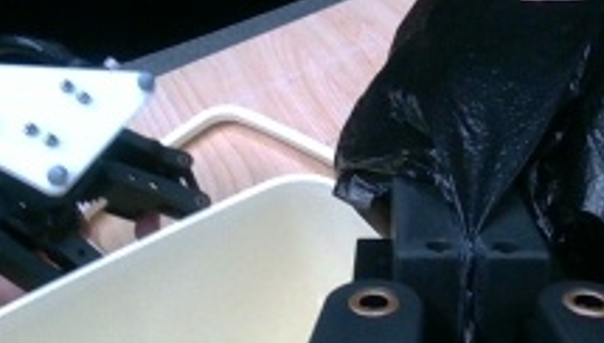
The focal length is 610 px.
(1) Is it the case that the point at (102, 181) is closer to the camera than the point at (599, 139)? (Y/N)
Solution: N.
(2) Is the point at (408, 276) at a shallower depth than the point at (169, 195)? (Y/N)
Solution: Y.
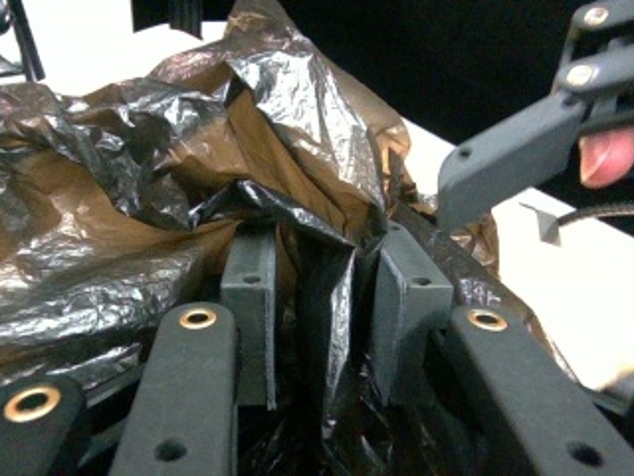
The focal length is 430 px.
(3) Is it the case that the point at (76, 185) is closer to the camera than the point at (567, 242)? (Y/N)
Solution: Y.
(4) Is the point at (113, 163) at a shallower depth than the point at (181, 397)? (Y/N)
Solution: N.
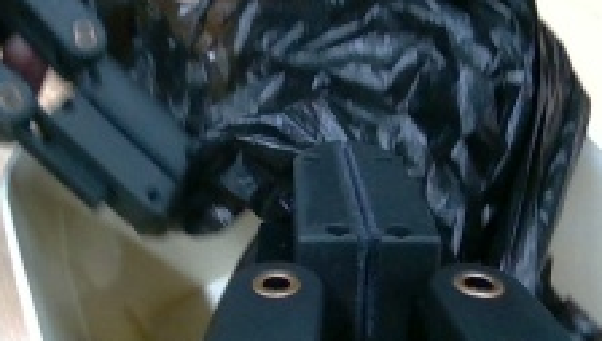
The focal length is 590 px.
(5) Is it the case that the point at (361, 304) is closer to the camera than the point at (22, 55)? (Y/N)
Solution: Y.
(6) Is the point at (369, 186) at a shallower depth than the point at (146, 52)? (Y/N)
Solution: Y.
